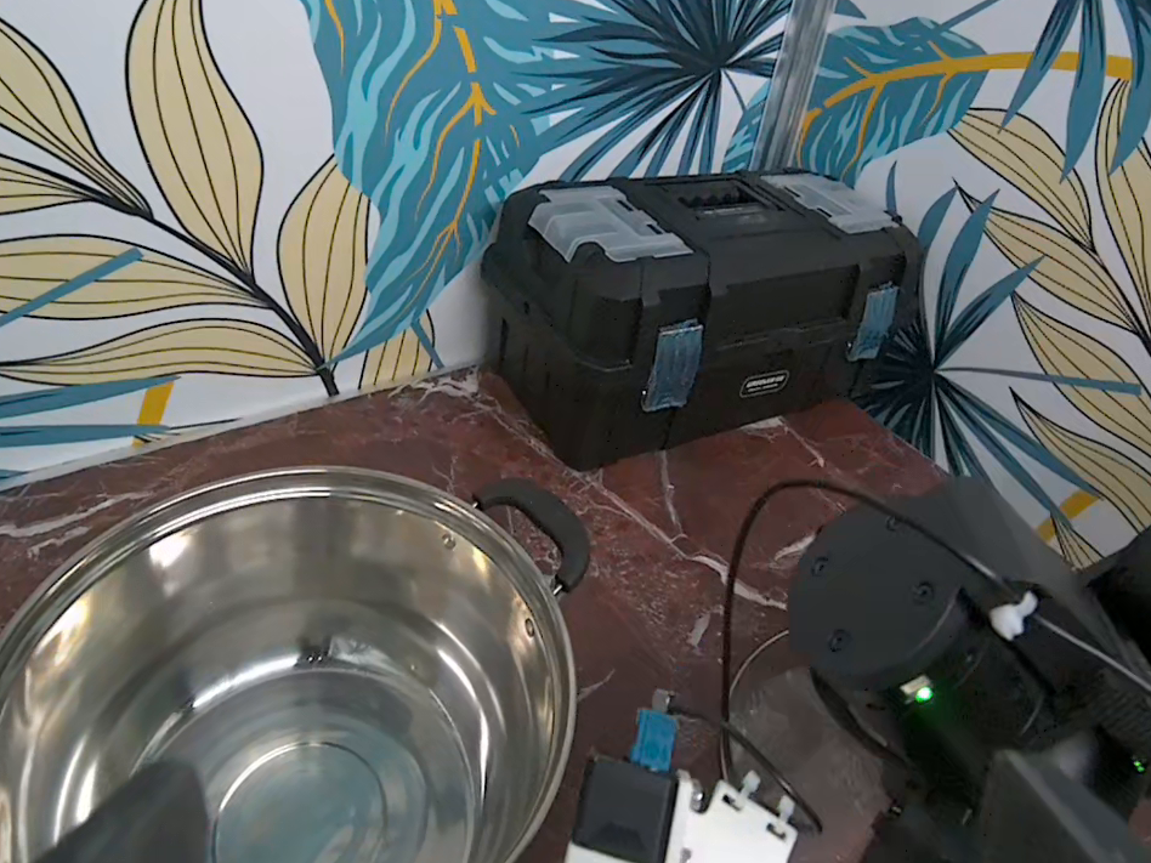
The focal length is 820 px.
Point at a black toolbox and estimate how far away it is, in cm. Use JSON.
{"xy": [703, 304], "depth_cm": 67.0}
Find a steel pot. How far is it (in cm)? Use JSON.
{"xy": [306, 631], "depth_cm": 49.8}
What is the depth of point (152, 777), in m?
0.088
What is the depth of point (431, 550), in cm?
47.9
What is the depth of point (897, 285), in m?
0.808
